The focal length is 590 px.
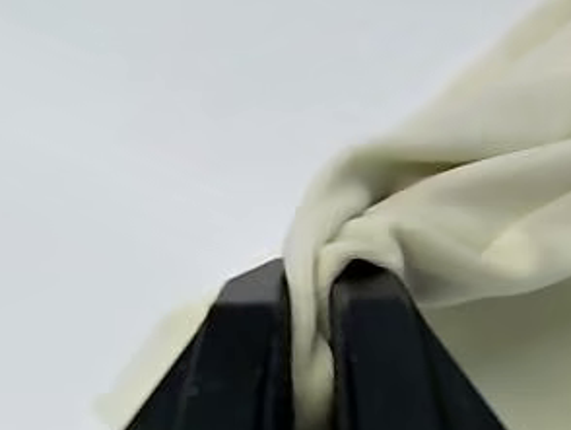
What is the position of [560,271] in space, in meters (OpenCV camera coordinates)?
(0.053, 0.011, 0.107)

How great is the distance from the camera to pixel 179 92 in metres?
0.23

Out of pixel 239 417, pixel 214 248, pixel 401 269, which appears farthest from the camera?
pixel 214 248

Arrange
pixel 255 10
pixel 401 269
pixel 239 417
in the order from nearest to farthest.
pixel 239 417 → pixel 401 269 → pixel 255 10

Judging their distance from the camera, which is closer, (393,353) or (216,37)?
(393,353)

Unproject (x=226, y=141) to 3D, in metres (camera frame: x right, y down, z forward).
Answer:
(-0.020, -0.026, 0.215)

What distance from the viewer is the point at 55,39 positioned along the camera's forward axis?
0.27 metres

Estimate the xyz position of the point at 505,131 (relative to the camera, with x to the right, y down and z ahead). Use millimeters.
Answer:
(43, -16, 111)

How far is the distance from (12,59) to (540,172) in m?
0.23

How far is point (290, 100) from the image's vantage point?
0.724 feet

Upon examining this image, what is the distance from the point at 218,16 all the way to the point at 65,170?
0.292 feet

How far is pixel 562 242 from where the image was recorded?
106mm

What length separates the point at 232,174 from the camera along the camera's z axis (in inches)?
8.13

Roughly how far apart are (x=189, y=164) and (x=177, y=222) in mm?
24

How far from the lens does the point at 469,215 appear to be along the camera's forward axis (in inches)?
3.81

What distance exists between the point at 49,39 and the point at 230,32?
0.253 feet

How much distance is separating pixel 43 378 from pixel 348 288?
0.438ft

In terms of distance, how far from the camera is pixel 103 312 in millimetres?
185

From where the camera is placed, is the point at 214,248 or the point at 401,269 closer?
the point at 401,269

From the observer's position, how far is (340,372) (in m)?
0.07

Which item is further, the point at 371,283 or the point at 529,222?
the point at 529,222

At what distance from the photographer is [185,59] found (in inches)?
9.60

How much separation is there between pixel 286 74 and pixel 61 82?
0.09 m
